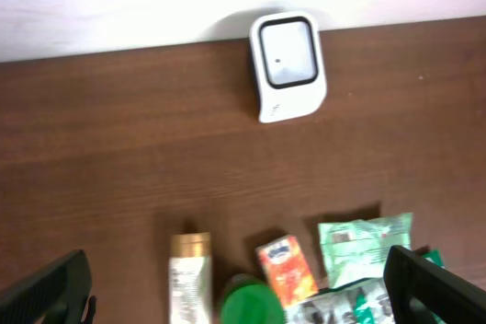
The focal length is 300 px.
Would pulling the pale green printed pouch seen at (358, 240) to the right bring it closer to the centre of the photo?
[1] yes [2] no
2

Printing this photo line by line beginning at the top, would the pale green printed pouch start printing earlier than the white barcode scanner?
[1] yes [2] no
2

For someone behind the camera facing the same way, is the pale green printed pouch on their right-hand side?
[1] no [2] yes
2

